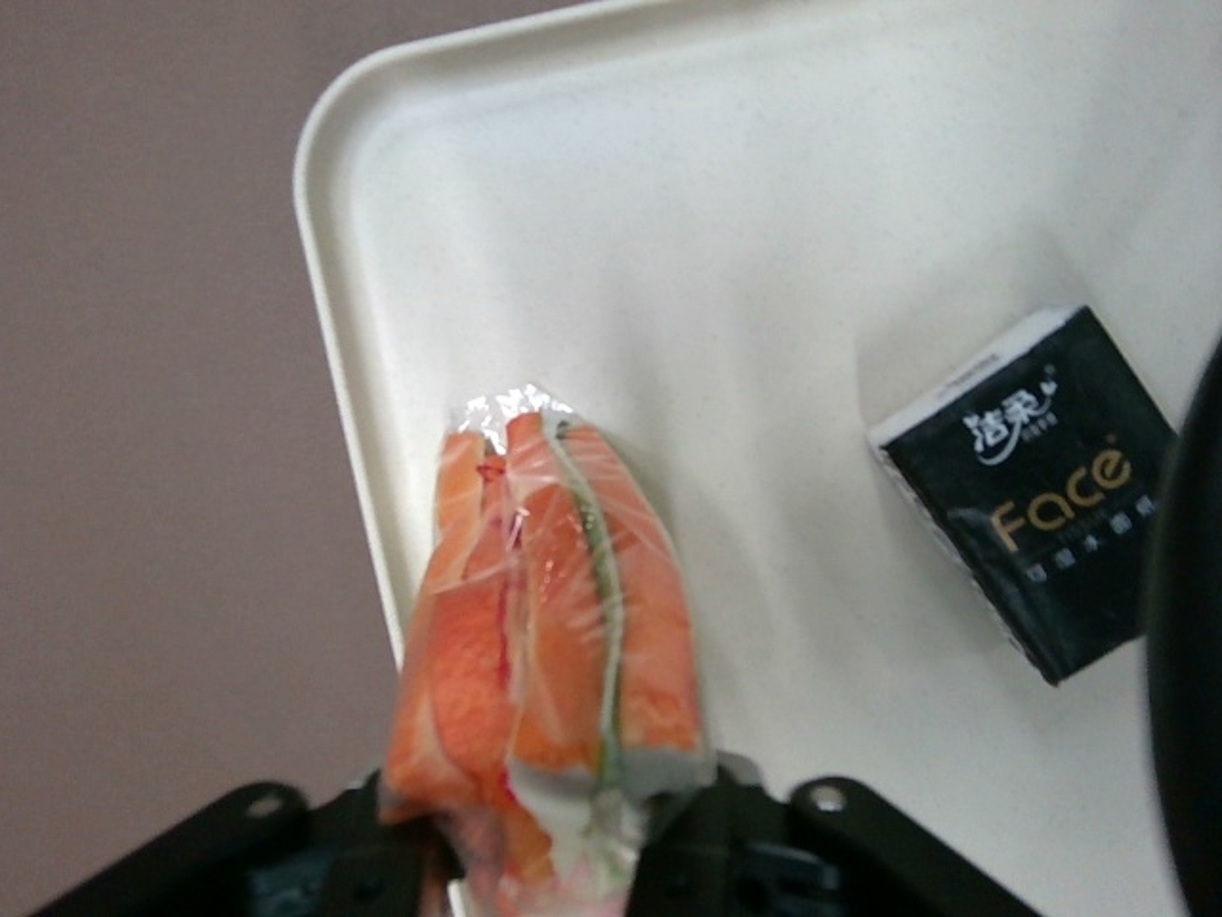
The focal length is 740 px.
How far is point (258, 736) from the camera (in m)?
0.223
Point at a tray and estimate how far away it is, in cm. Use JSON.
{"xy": [732, 224], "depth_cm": 18.5}
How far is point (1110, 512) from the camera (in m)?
0.162
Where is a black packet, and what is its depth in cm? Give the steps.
Position in the image: (1028, 459)
Edge pixels: (961, 563), (1163, 418)
Size in pixels = sqrt((1163 - 961)^2 + (563 - 418)^2) = 249 px
Real size ≈ 5.3 cm
Depth = focal length * real size / size in pixels = 740 * 5.3 / 249 = 15.8 cm
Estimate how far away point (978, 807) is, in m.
0.204
